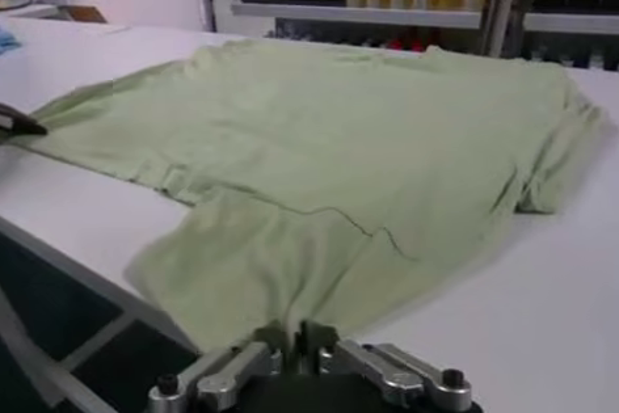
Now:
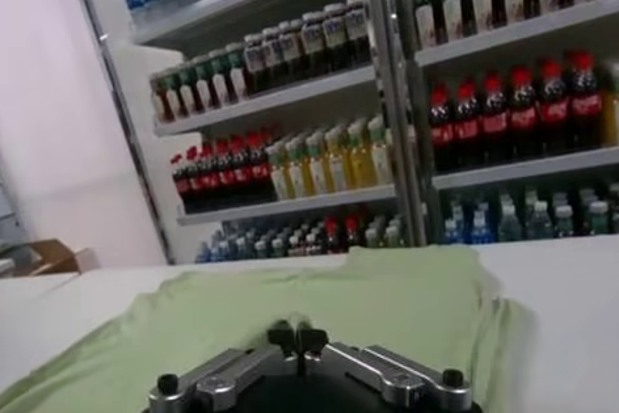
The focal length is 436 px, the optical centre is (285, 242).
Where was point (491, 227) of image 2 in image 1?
hidden
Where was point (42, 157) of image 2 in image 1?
out of view
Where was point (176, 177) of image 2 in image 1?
out of view
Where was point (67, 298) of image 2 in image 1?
[121, 43]
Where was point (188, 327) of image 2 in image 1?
[251, 80]
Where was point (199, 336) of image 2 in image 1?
[264, 88]
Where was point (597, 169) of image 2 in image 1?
out of view
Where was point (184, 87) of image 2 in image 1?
out of view
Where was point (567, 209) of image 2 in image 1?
out of view
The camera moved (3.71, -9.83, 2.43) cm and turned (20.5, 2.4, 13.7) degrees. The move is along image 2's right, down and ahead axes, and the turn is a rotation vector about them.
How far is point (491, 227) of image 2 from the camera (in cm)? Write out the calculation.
In image 1: hidden, so can't triangulate
Depth ~ 130.7 cm
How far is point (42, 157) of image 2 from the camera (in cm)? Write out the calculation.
In image 1: out of view, so can't triangulate
Depth ~ 285.7 cm
